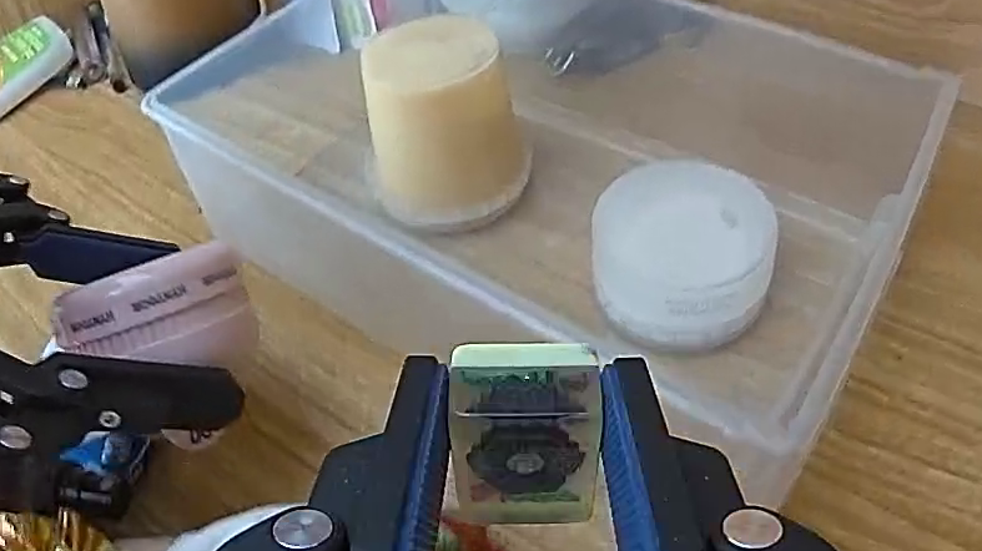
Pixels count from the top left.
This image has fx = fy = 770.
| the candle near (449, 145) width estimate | 5.4 centimeters |
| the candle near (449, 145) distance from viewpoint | 28.5 centimeters |
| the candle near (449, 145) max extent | 8.4 centimeters |
